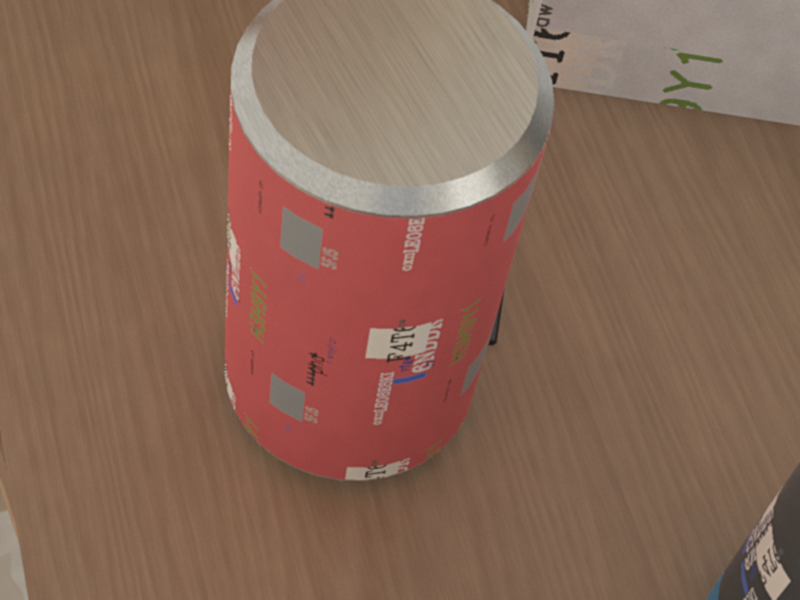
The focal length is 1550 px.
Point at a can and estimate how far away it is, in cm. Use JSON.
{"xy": [373, 221], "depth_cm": 30.0}
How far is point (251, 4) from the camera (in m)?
0.48
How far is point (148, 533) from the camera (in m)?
0.38
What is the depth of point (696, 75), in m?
0.47
